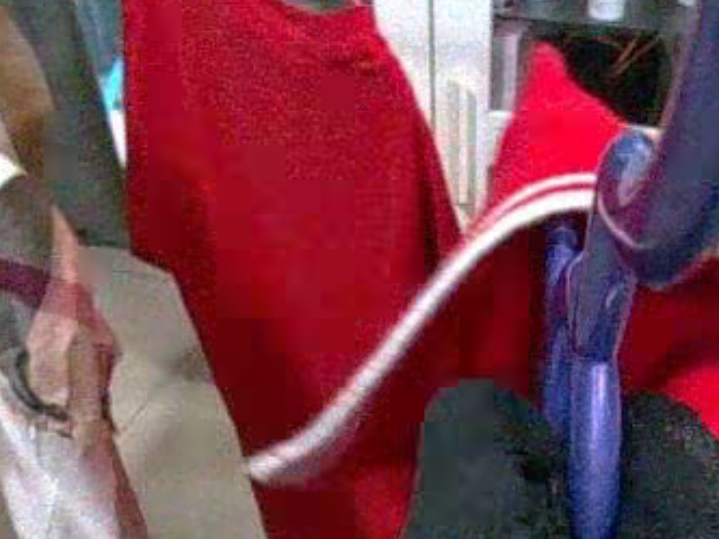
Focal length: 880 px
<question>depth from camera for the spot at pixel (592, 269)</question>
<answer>I'd say 7.2 centimeters.</answer>
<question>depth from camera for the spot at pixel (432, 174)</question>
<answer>I'd say 36.5 centimeters.</answer>
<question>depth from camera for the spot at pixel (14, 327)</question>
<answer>I'd say 49.0 centimeters.</answer>
